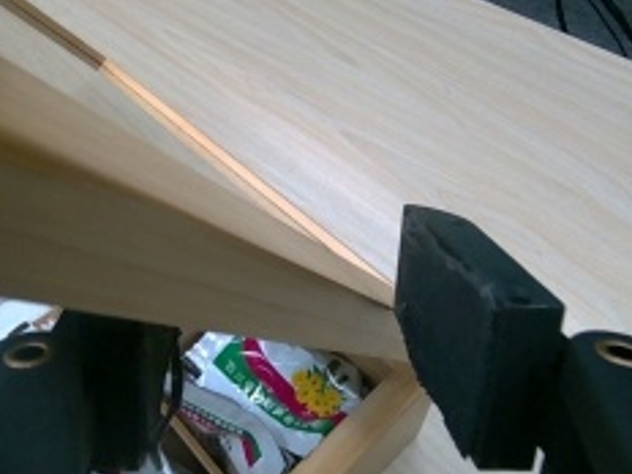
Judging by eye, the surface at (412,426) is 24.1 centimetres from the camera.
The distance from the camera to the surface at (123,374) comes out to 7.2 centimetres.
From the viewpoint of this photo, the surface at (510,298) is 7.4 centimetres away.
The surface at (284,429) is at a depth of 21.2 centimetres.
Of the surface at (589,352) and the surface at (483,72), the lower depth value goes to the surface at (589,352).
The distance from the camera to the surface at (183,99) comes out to 40.2 centimetres.
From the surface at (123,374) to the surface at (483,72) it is 38.5 centimetres.
